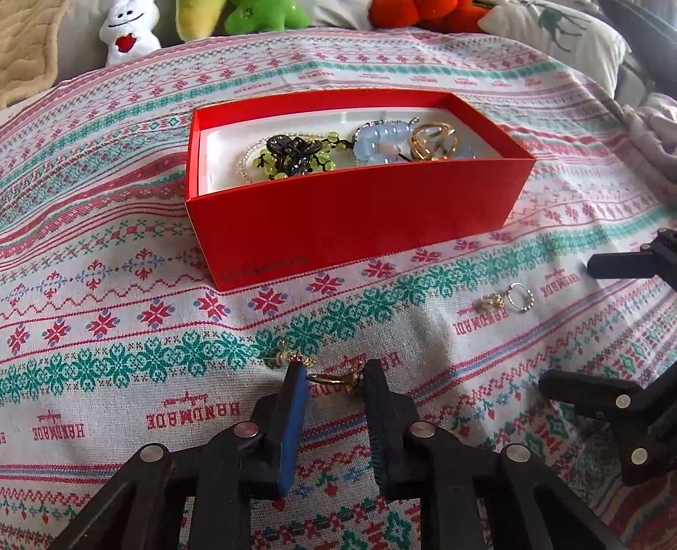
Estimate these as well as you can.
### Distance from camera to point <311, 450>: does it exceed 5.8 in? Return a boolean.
false

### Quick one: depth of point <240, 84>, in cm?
27.8 cm

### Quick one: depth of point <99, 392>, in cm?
9.5 cm

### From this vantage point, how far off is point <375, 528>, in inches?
3.3 in

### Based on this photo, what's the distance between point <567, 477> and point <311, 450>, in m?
0.119 m

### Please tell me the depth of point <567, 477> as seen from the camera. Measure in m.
0.090 m

